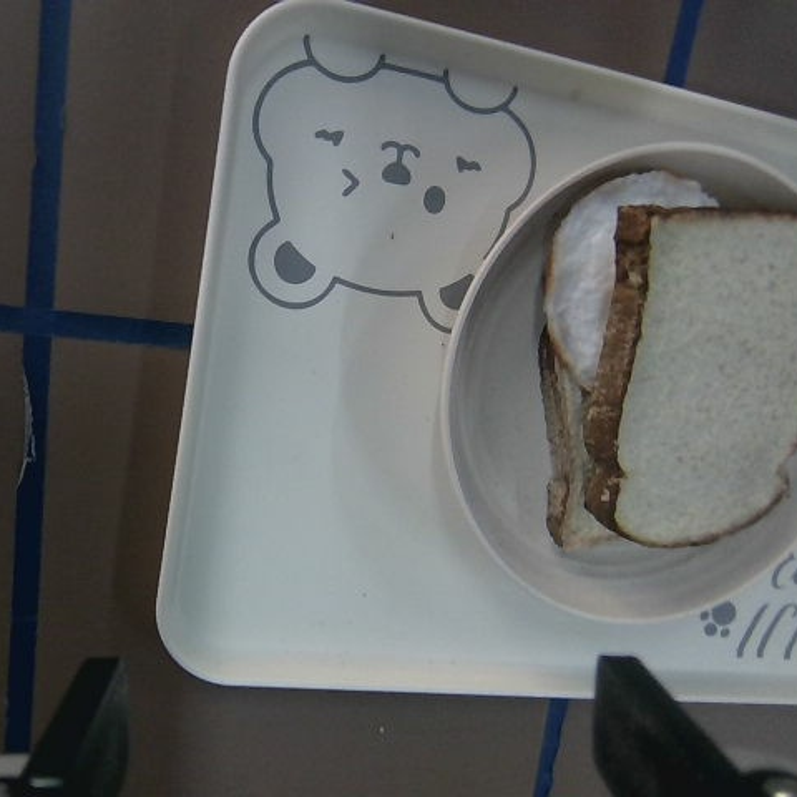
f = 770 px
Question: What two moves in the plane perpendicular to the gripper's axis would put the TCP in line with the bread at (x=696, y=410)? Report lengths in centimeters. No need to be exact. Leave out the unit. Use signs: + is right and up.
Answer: +14, +4

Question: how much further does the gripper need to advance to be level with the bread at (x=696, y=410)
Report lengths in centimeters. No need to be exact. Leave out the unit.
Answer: 14

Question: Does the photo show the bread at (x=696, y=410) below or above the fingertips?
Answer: above

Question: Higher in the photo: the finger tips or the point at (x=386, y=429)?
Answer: the point at (x=386, y=429)

